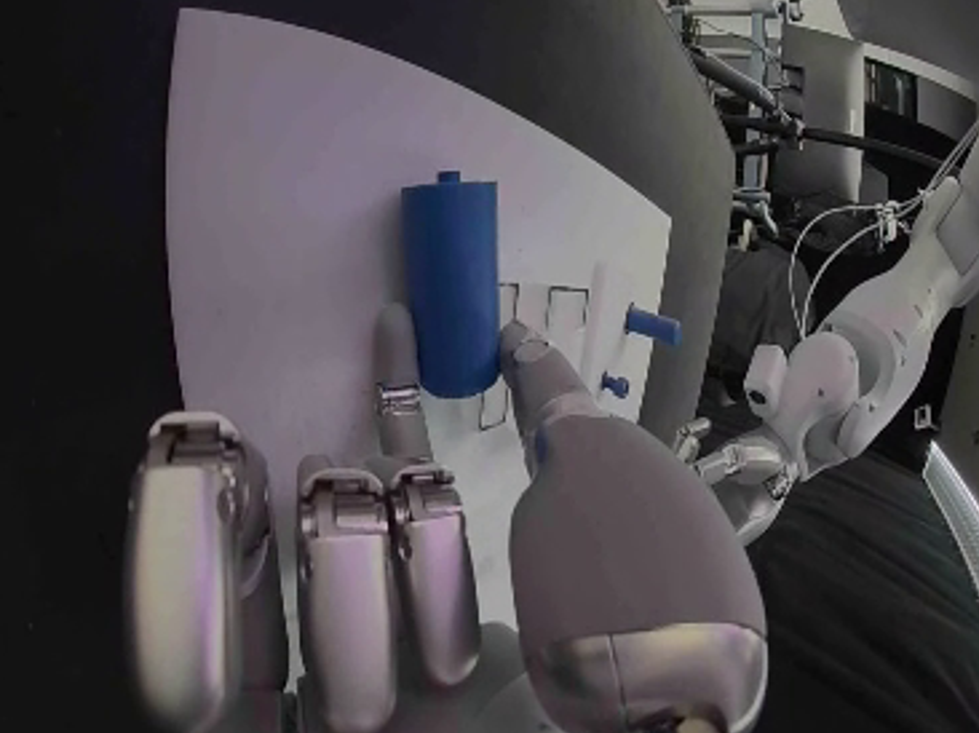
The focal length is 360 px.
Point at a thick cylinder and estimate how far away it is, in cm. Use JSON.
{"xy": [450, 226], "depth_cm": 10.8}
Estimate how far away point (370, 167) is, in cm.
10.6
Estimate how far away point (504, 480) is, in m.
0.213
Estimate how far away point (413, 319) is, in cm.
12.5
